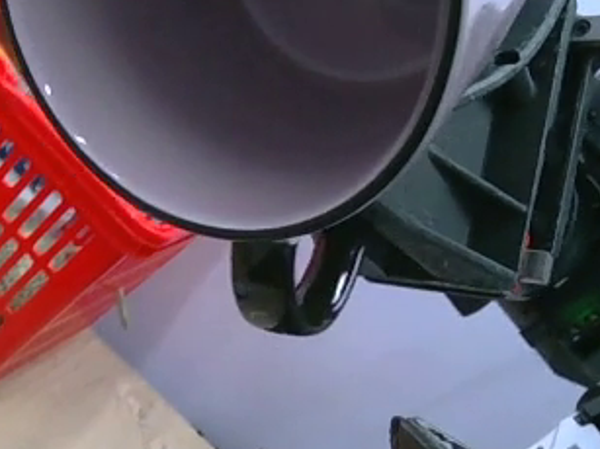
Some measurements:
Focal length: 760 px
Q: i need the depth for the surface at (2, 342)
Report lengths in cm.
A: 51.8
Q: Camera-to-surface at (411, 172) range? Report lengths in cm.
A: 19.6
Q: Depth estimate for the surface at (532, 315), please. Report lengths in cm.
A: 36.5
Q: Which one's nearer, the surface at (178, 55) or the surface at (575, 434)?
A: surface at (178, 55)
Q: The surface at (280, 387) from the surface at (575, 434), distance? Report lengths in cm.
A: 36.0
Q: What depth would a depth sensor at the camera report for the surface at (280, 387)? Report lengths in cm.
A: 85.2
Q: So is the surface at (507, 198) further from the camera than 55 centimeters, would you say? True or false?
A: False
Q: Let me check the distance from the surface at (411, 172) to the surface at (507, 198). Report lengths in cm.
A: 4.5
